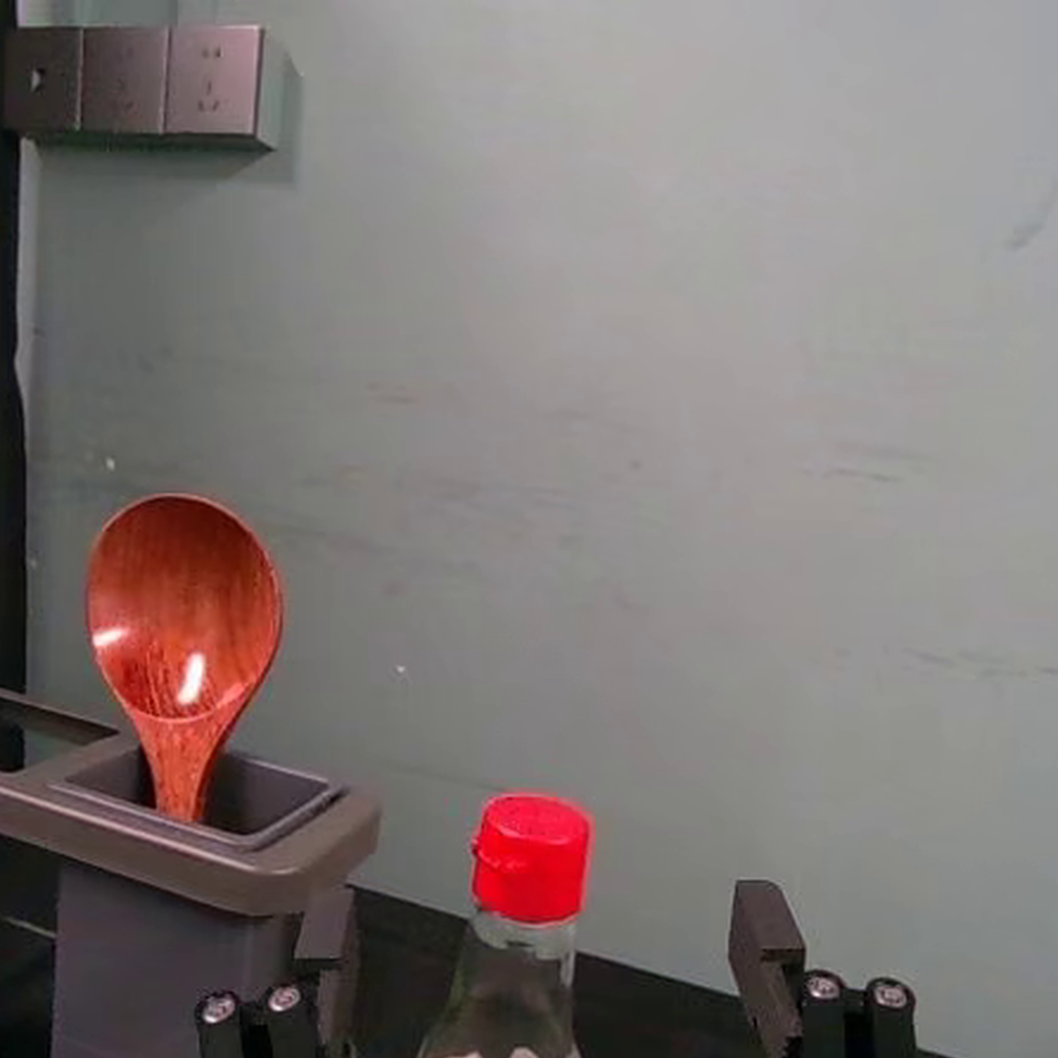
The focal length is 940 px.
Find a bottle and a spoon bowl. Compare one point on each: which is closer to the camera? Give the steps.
Bottle: at (499, 1049), depth ≈ 23.4 cm
Spoon bowl: at (183, 591), depth ≈ 28.3 cm
Depths: 23.4 < 28.3
Closer to the camera: bottle
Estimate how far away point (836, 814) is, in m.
0.750
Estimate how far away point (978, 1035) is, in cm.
73.9
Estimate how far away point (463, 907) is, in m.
0.859
